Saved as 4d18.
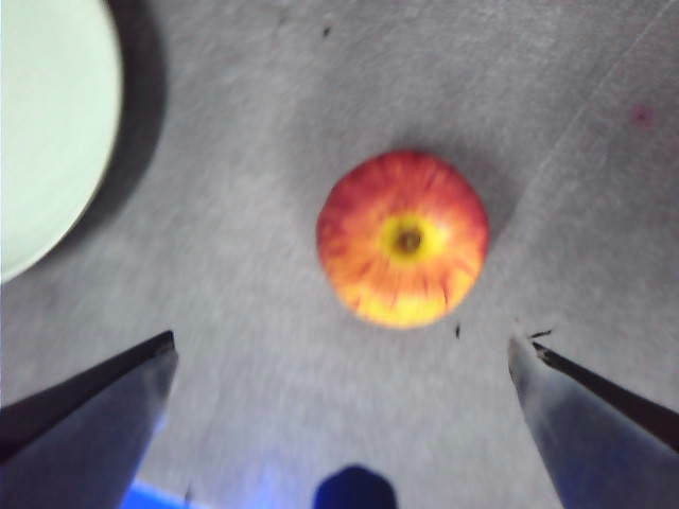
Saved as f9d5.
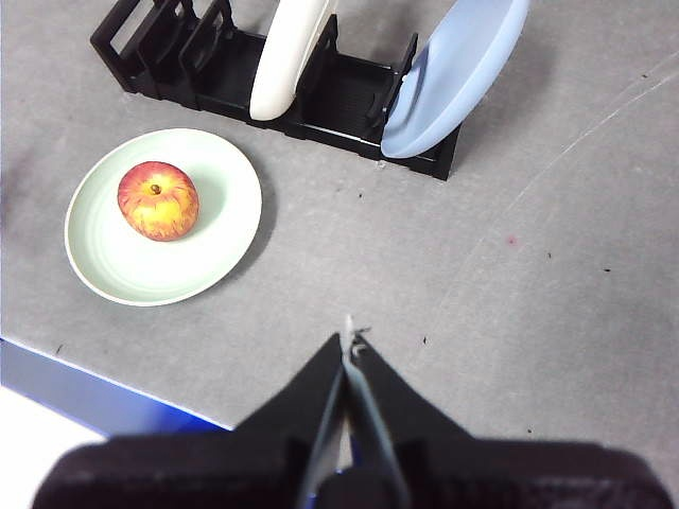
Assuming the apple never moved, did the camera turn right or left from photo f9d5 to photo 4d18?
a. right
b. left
b
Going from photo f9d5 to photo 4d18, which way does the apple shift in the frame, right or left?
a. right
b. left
a
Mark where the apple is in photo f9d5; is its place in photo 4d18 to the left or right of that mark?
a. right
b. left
a
